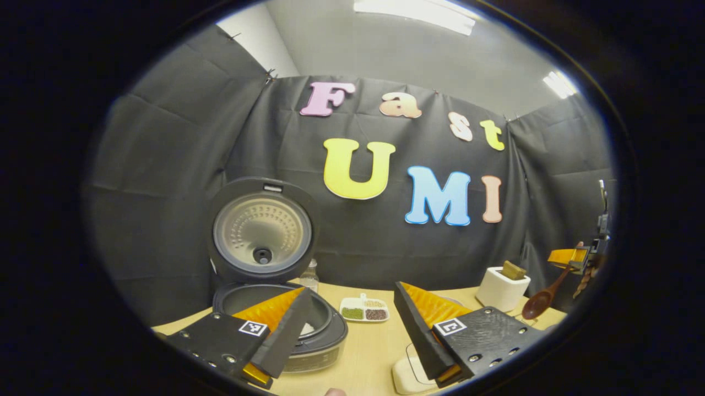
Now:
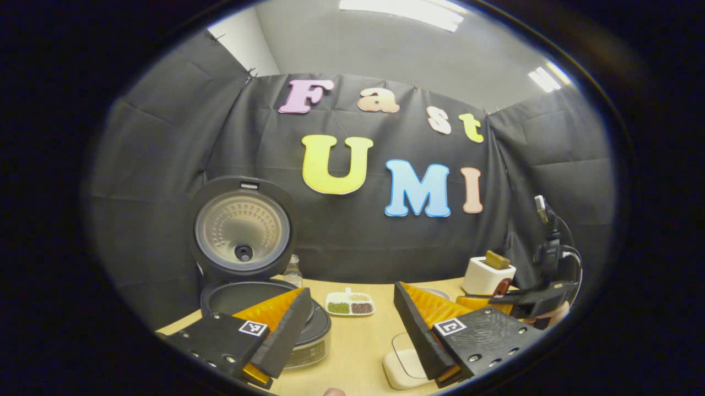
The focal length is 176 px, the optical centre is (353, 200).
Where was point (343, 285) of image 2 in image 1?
[359, 291]
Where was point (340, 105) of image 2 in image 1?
[362, 109]
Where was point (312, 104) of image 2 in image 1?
[334, 107]
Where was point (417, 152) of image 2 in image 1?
[439, 158]
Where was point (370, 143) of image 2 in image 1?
[392, 148]
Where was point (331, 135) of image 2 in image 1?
[353, 139]
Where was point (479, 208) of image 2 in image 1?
[498, 217]
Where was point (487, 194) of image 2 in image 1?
[507, 203]
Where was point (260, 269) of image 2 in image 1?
[278, 272]
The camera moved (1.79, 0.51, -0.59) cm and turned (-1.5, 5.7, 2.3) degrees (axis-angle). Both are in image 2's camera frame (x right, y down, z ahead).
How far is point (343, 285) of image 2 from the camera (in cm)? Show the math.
Same point in image 1: (359, 291)
Lens distortion: too large to triangulate
Depth ≈ 70.6 cm
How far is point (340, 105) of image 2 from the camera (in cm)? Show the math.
Same point in image 1: (362, 109)
Lens distortion: too large to triangulate
Depth ≈ 91.0 cm
